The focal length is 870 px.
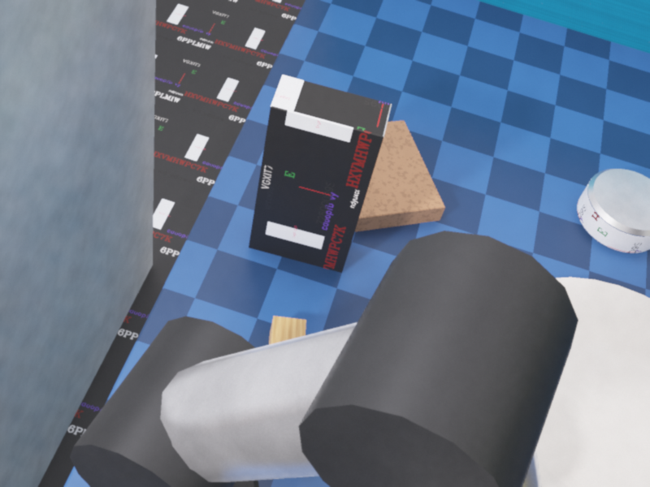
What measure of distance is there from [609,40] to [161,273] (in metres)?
0.971

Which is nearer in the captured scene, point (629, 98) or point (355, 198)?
point (355, 198)

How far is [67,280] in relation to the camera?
47.63 inches

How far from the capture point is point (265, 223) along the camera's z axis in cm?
73.1

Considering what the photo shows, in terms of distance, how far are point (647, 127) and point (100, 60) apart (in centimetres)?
65.1

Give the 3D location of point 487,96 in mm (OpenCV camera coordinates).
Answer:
(176, -159, 940)

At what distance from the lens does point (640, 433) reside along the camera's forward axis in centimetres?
70.7

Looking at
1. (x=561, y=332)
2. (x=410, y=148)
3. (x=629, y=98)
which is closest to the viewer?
(x=561, y=332)

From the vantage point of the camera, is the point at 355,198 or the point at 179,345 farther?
the point at 355,198

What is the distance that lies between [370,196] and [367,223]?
27 mm

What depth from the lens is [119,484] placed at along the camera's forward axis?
0.474 m

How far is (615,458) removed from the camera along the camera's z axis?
68.9cm

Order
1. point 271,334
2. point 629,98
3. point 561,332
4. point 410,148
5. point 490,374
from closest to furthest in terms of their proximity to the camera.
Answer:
point 490,374, point 561,332, point 271,334, point 410,148, point 629,98

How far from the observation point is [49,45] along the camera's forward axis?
35.75 inches

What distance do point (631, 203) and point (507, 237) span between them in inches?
4.89

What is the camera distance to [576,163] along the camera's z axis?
2.949 ft

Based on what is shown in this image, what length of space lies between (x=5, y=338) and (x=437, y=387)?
33.94 inches

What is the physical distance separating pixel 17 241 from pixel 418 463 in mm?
786

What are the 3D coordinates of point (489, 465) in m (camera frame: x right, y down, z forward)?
(0.056, 0.076, 0.297)

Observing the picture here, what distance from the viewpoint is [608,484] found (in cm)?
67.4

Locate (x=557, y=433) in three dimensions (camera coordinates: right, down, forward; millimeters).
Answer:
(187, 152, 695)

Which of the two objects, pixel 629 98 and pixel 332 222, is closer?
pixel 332 222

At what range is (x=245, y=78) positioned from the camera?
2063 mm
